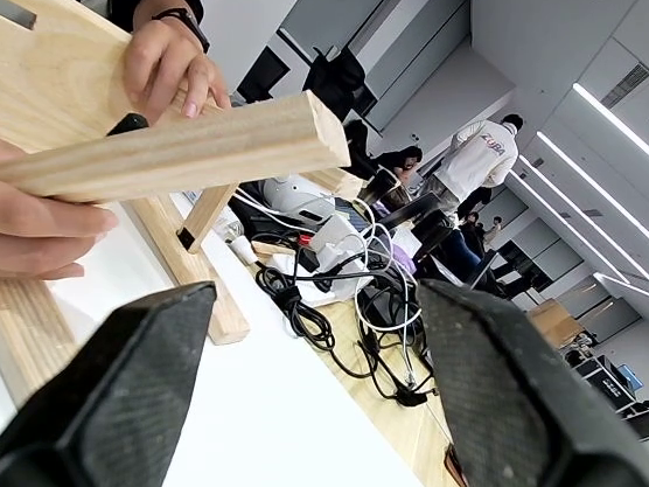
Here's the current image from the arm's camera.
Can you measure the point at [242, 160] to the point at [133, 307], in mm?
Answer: 83 millimeters.
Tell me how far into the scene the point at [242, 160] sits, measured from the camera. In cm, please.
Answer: 14.2 centimeters.
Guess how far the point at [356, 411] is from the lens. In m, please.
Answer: 0.404 meters.
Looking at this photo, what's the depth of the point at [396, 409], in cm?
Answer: 49.5 centimeters.
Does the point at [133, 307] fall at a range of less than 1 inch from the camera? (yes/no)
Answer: No.
